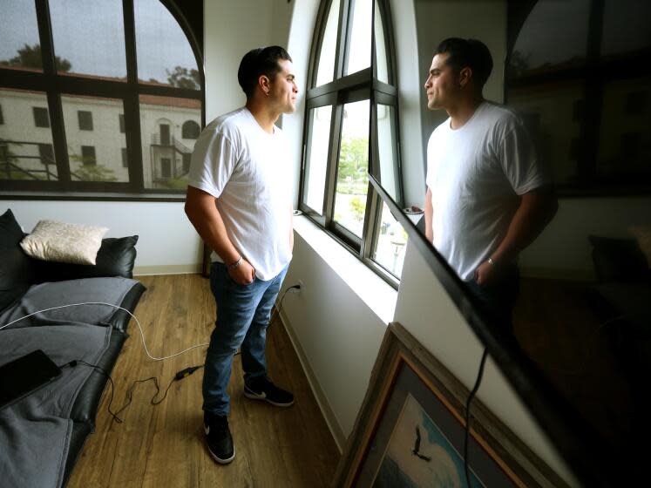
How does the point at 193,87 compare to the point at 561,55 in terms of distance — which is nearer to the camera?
the point at 561,55

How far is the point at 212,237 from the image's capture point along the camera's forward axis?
4.01ft

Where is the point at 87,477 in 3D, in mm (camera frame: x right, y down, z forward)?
(-906, 890, 1269)

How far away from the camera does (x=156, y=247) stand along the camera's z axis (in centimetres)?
316

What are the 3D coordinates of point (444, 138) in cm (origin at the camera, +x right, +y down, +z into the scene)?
(15, -13, 45)

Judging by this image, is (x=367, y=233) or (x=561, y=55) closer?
(x=561, y=55)

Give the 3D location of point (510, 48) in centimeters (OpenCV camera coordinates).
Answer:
(17, -18, 32)

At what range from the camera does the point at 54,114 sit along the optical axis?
272 centimetres

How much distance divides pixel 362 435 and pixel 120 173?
10.0 ft

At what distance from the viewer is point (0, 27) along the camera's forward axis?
249cm

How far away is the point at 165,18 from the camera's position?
2.78 metres

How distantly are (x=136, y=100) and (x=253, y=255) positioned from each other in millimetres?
2405

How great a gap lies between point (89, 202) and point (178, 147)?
89 cm

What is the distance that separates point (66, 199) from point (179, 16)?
1797mm

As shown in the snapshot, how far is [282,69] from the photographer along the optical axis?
1306 millimetres

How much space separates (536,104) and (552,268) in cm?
14

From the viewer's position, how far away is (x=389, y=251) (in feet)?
5.22

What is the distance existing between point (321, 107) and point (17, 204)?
260cm

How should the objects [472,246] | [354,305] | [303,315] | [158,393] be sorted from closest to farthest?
1. [472,246]
2. [354,305]
3. [158,393]
4. [303,315]

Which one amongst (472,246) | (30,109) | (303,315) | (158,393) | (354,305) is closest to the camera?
(472,246)

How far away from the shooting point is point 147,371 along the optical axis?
1867 millimetres

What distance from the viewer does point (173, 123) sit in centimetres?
303
